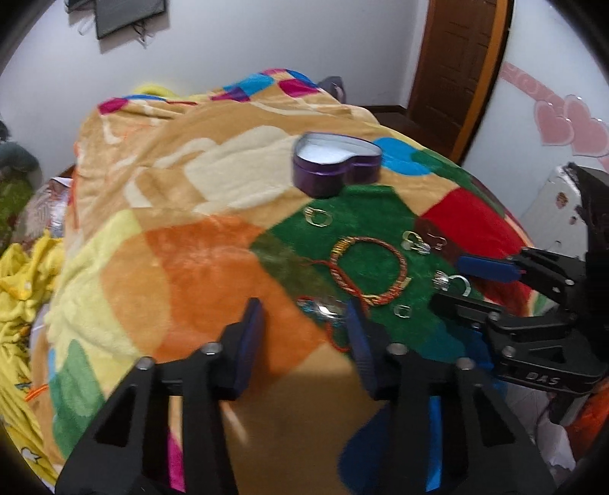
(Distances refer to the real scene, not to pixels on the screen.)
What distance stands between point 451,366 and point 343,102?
1540 millimetres

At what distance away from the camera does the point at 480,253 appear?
179 mm

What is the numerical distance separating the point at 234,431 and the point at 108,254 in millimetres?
149

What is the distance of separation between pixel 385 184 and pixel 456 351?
182mm

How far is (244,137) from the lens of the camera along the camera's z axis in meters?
0.29

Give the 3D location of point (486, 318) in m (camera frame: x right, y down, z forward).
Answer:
(0.103, 0.041, 0.098)

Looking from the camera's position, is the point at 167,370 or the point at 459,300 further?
the point at 459,300

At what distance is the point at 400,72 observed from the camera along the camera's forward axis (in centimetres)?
151.9

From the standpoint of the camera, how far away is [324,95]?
608 millimetres

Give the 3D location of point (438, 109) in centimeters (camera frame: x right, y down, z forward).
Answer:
(110.6, -112.7, 146.1)

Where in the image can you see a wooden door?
[452, 64]

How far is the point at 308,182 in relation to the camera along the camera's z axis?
0.699 ft

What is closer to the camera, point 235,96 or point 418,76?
point 235,96

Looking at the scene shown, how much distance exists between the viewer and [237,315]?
4.70 inches

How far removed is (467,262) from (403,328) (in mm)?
82

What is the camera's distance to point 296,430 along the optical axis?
0.09 metres

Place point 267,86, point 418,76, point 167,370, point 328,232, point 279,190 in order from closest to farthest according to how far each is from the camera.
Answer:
point 167,370 → point 328,232 → point 279,190 → point 267,86 → point 418,76

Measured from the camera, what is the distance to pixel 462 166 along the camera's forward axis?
3.305ft
